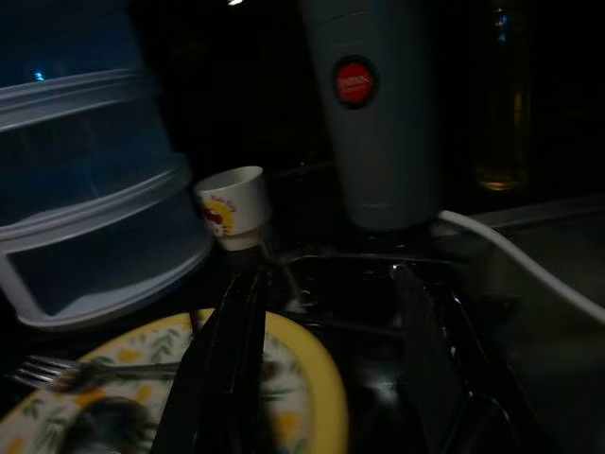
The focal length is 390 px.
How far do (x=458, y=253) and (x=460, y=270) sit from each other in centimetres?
2.7

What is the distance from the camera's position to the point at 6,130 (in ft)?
0.99

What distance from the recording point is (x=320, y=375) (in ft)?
0.70

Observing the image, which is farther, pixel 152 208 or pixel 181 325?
pixel 152 208

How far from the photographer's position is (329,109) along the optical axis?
37.1cm

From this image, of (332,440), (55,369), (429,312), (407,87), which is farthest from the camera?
(407,87)

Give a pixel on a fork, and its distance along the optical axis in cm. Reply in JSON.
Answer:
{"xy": [84, 371], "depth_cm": 26.4}

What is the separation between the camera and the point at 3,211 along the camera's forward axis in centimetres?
32.9

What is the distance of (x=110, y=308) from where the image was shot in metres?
0.36

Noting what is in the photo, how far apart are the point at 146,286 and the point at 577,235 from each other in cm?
44.0

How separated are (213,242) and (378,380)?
28.2 cm

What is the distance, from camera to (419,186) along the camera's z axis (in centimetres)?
38.8

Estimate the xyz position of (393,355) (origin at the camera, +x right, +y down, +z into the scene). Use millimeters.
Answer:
(53, 79, 231)

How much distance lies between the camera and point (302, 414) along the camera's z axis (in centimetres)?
19.5

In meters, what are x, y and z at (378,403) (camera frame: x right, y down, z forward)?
(0.039, 0.096, 0.205)

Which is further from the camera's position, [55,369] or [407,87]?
[407,87]

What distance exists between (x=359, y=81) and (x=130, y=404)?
11.77 inches

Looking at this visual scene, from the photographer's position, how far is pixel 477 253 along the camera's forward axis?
1.253 feet
